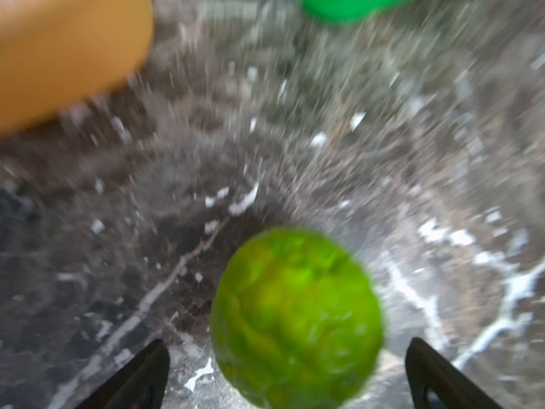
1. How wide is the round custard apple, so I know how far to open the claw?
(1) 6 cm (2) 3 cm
(1) 6 cm
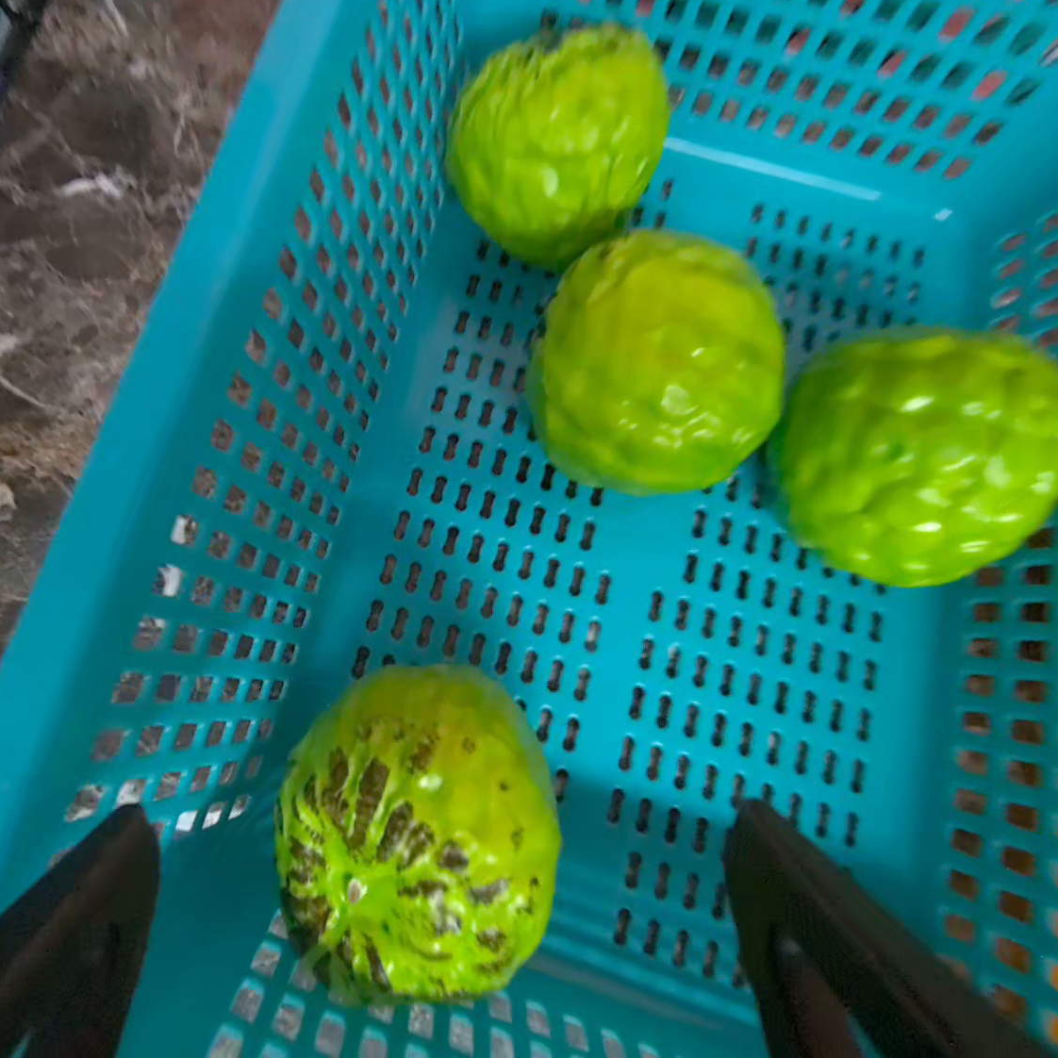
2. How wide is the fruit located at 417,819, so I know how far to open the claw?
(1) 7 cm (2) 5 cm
(1) 7 cm
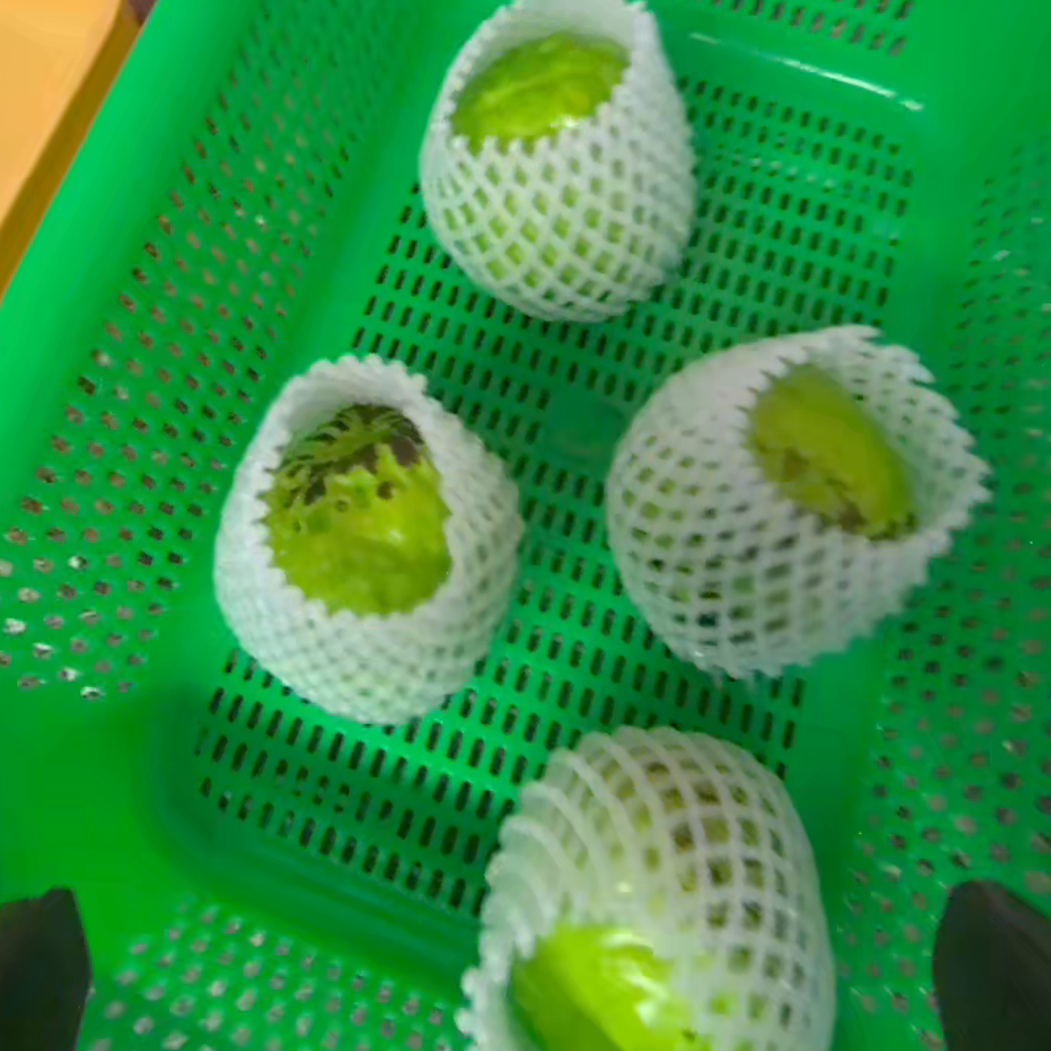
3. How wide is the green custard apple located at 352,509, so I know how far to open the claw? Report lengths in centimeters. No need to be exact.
4 cm
